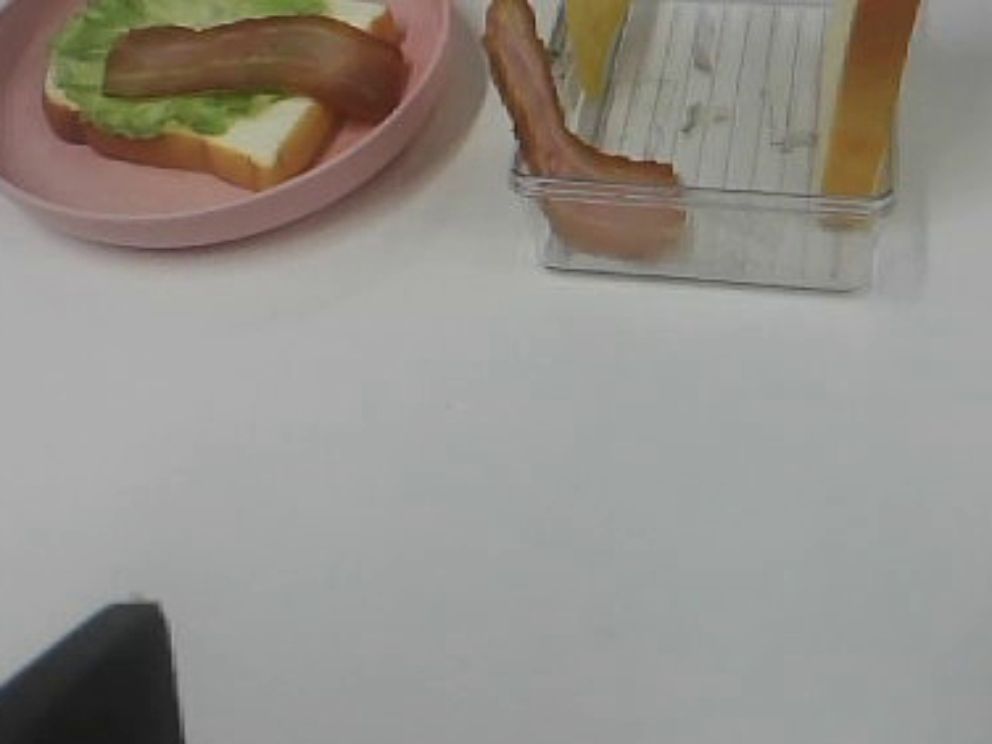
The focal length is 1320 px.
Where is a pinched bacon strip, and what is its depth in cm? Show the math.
Location: (317, 56)
Endpoints: (115, 46), (406, 74)
Size in the image = √((406 − 115)² + (74 − 46)²) = 292 px
Real size ≈ 12.0 cm
Depth = focal length × real size ÷ size in the image = 1320 × 12.0 ÷ 292 = 54.2 cm
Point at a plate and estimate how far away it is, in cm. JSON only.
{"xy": [93, 196], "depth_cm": 52.8}
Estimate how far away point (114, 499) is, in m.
0.438
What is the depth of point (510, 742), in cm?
37.2
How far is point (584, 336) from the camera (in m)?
0.470
